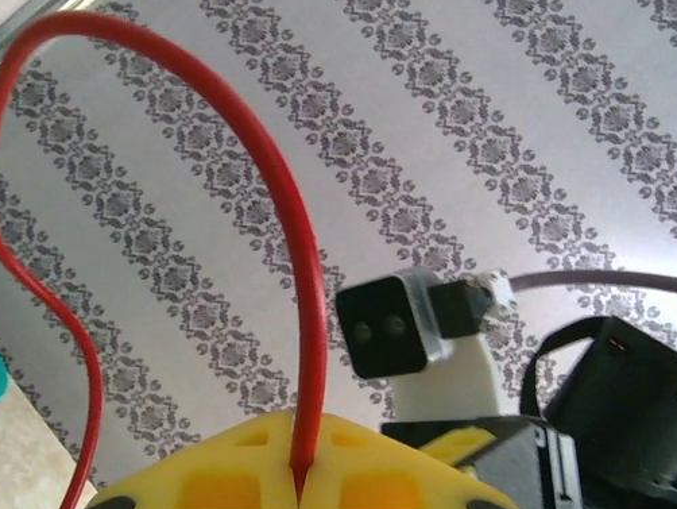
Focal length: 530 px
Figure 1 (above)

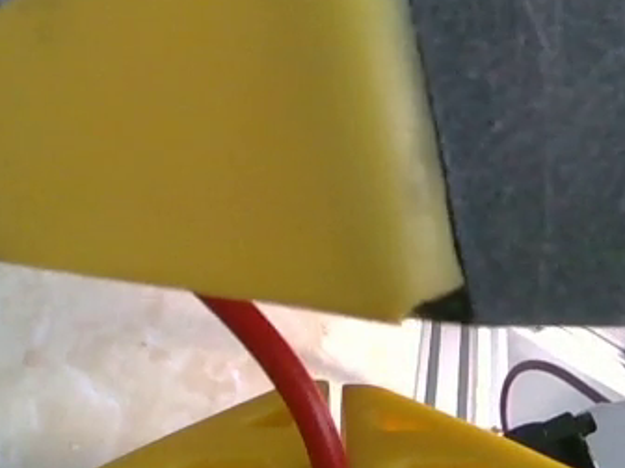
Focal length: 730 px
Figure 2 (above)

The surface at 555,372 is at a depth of 69.0 cm.
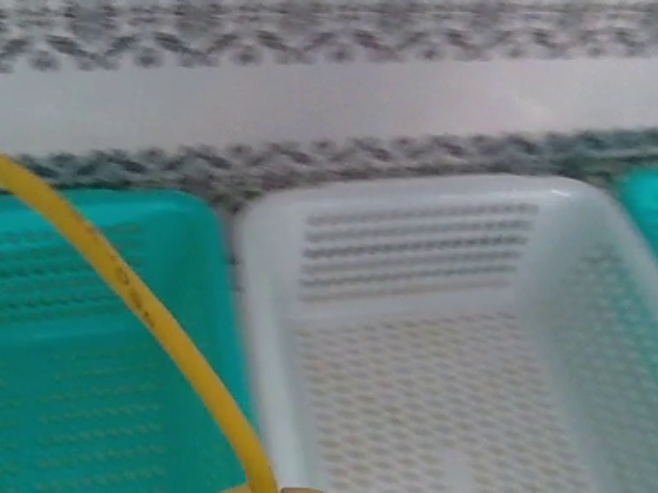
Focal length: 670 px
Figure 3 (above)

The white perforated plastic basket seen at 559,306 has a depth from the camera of 50.2 cm.
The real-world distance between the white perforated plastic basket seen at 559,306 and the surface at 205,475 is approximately 28.3 cm.
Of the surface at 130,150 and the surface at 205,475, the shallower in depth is the surface at 205,475.
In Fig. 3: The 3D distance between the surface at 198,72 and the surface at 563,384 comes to 33.0 cm.
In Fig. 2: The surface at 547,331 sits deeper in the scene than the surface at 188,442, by 64.3 cm.
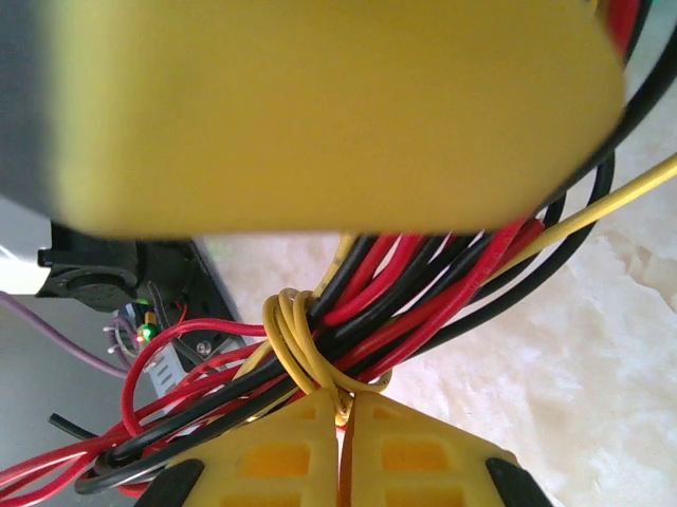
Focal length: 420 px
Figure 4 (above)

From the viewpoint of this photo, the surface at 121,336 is 46.1 cm away.
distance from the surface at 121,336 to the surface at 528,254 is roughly 47.3 cm
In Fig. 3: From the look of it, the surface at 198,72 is 41.1 cm from the camera.
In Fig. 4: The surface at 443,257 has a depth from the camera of 8.9 cm.
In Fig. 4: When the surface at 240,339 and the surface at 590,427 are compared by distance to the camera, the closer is the surface at 590,427.
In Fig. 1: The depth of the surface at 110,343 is 64.9 cm.
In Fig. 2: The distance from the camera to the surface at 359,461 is 7.4 cm.
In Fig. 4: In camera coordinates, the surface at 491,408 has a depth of 28.9 cm.
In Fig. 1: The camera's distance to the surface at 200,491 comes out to 7.1 cm.
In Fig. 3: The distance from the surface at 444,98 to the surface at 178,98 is 18.1 cm.
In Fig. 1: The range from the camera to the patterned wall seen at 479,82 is 64.6 cm.
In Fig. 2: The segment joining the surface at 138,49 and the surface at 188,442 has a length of 4.5 cm.
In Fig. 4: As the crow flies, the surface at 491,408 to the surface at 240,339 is 23.1 cm.
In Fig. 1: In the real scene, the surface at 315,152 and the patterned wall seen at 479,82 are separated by 21.3 cm, point to point.
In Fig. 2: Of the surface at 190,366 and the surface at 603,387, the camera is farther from the surface at 603,387.
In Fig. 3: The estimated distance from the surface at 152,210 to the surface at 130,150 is 5.7 cm.
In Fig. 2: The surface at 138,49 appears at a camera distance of 4.8 cm.
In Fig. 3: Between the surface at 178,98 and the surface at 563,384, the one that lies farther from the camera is the surface at 563,384.
